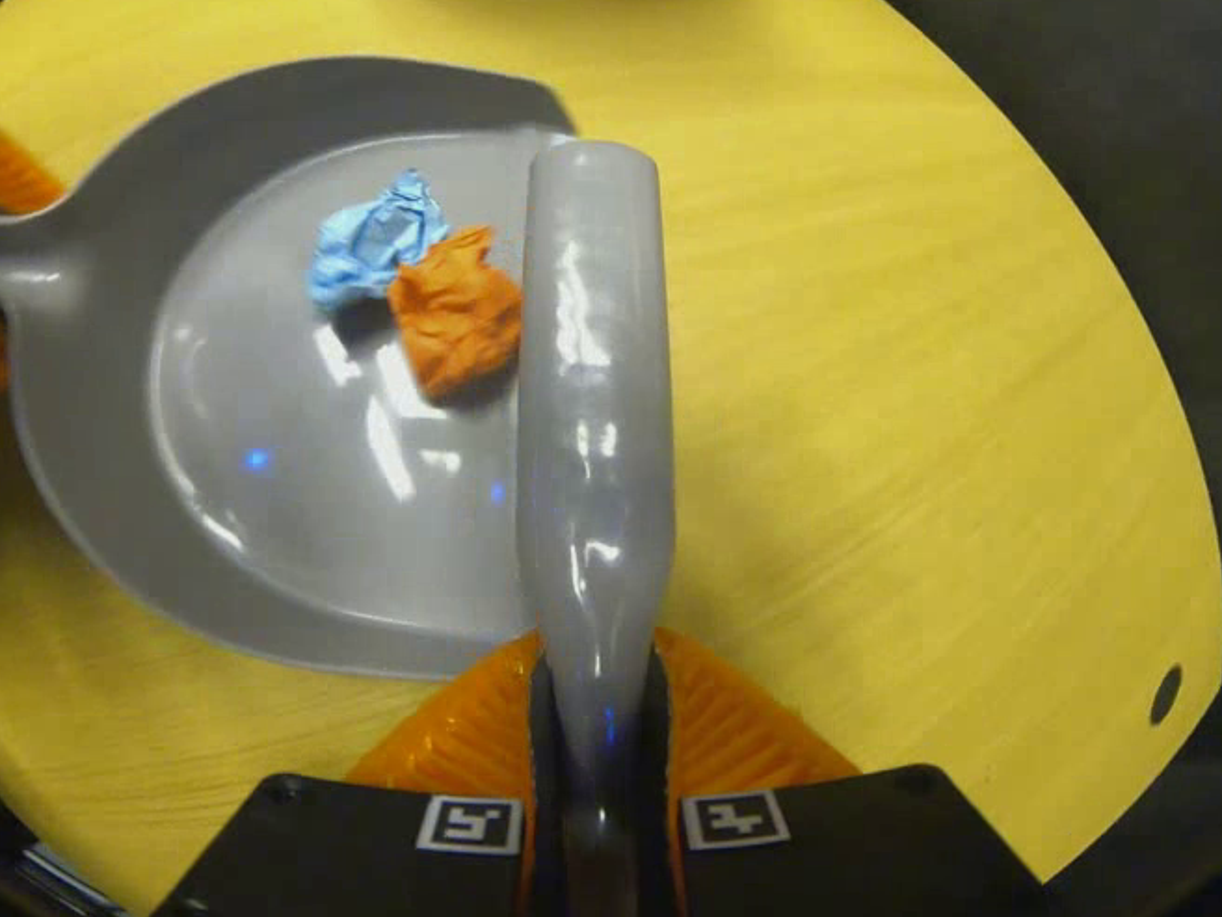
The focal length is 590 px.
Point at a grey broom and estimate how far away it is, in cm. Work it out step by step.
Location: (596, 393)
Opposite edges: (521, 576), (668, 576)
Span in pixels = 668 - 521 = 147 px
Real span ≈ 2.9 cm
Depth = focal length * real span / span in pixels = 590 * 2.9 / 147 = 11.6 cm
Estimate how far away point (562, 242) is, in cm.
12.4
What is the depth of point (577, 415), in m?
0.114
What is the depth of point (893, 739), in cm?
17.9
